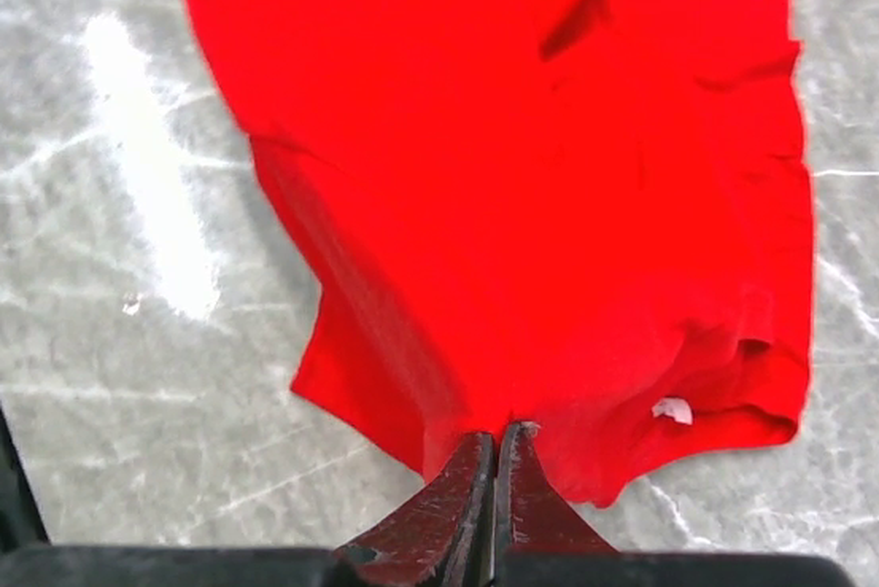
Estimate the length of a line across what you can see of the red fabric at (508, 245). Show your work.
Real size ≈ 29.8 cm
Edge pixels: (298, 245), (813, 245)
Size in pixels = 813 - 298 = 515 px
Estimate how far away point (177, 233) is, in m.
0.327
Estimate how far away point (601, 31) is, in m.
0.358
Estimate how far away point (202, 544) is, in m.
0.325
